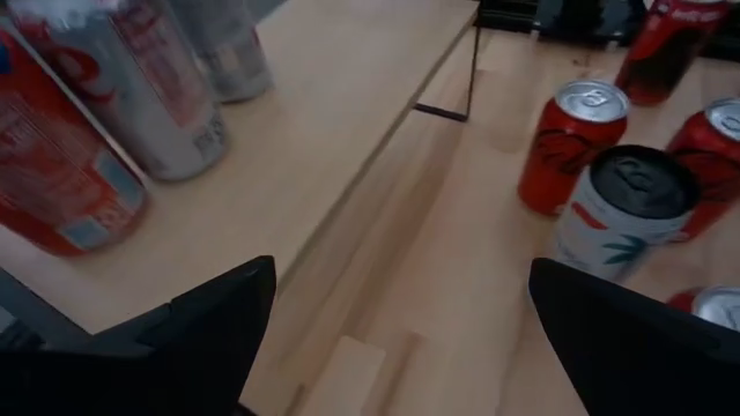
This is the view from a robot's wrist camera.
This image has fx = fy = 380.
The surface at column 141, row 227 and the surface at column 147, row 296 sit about 0.051 m from each other.
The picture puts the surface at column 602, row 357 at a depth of 0.079 m.
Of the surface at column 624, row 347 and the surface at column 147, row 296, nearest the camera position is the surface at column 624, row 347.
